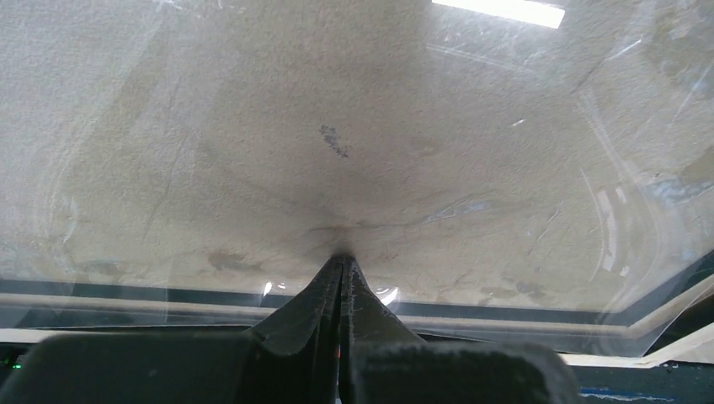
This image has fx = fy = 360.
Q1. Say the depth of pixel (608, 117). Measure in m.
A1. 0.095 m

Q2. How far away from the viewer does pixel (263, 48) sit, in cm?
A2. 8.2 cm

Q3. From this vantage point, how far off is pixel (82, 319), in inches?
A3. 6.6 in

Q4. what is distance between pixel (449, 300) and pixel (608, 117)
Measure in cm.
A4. 10.6 cm

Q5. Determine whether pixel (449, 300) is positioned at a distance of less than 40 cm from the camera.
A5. yes

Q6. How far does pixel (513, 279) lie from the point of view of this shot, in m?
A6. 0.158 m

